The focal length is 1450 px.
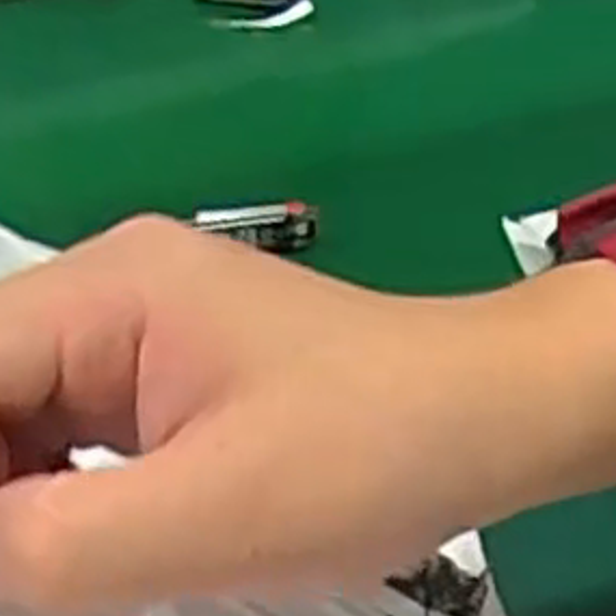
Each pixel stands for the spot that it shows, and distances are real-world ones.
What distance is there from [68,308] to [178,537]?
49 millimetres

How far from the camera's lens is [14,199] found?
971mm

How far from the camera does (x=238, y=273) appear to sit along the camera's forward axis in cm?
28.5

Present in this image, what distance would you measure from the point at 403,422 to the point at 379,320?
0.02 m

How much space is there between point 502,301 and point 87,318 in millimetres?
91

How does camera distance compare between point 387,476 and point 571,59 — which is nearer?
point 387,476

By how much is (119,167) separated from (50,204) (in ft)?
0.18

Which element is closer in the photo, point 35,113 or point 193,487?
point 193,487

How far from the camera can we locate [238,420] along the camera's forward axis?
27.2 centimetres

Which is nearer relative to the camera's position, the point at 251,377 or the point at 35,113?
the point at 251,377

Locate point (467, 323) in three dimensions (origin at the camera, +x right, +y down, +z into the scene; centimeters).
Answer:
(3.3, 0.3, 30.1)

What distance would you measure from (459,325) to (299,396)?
0.144ft

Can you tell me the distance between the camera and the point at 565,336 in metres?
0.30

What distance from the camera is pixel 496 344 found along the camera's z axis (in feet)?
0.97

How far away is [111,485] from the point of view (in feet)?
0.86

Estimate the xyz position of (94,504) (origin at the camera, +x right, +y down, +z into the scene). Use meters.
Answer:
(-0.038, 0.034, 0.259)

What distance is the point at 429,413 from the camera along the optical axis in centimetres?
28.2

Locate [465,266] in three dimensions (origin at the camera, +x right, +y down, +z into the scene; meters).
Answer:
(0.098, -0.026, 0.902)

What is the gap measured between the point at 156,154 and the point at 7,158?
0.320 feet

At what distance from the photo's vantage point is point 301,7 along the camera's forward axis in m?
0.84

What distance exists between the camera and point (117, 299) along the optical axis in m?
0.28
